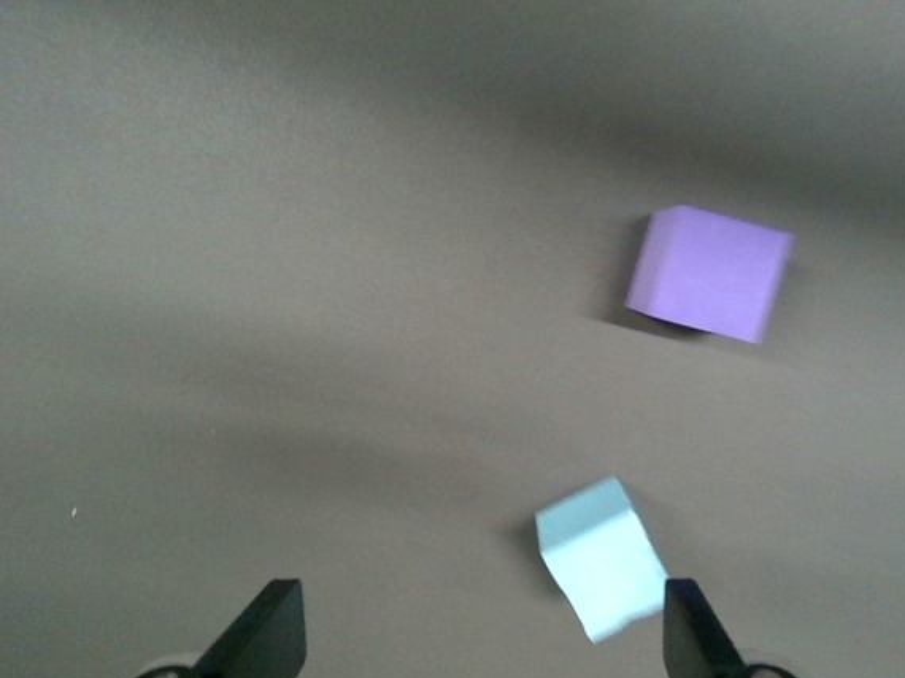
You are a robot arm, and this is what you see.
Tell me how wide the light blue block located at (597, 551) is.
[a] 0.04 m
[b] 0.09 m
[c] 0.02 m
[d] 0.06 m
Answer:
[d]
